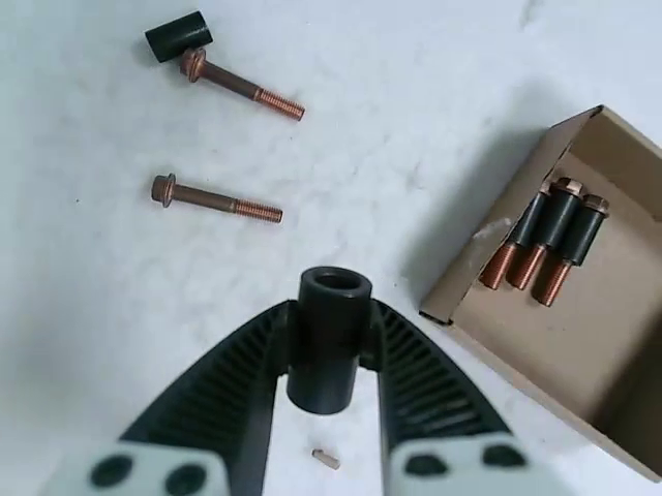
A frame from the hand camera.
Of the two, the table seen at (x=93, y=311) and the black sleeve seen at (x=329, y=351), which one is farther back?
The more distant is the table.
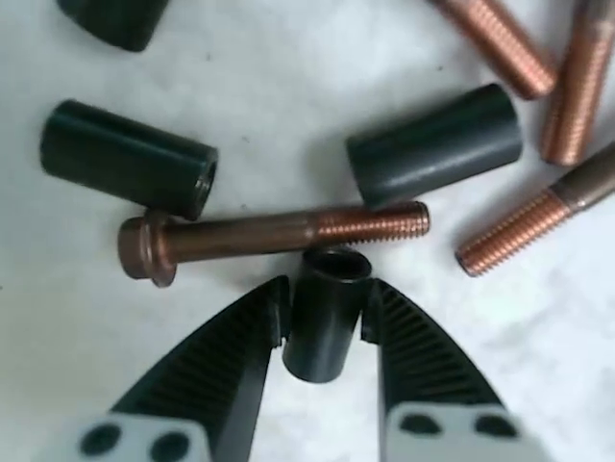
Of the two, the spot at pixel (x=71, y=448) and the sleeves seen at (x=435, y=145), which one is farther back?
The more distant is the sleeves seen at (x=435, y=145).
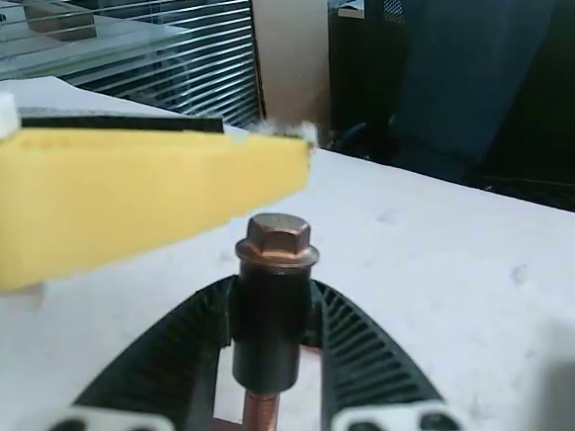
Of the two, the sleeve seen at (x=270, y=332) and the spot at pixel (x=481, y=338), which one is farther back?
The more distant is the spot at pixel (x=481, y=338).
